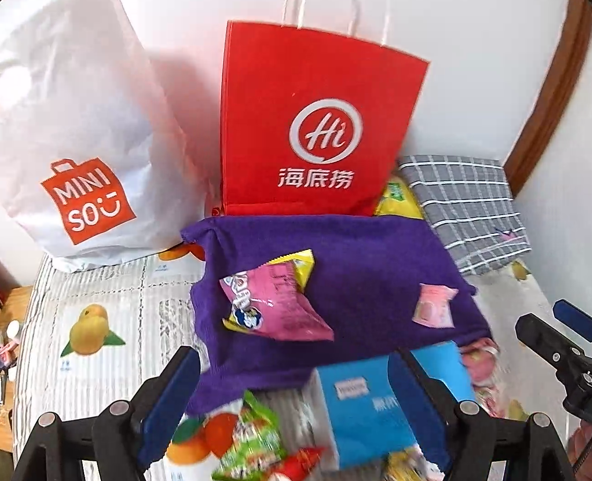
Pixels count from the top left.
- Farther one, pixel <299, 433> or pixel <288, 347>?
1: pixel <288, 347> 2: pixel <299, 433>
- 1
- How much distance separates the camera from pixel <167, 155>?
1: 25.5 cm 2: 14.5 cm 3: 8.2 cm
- 1
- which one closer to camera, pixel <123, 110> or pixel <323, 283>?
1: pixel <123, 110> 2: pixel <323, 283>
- 1
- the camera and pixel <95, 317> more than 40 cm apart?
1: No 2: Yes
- 1
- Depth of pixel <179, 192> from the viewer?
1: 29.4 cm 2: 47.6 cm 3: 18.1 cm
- 1
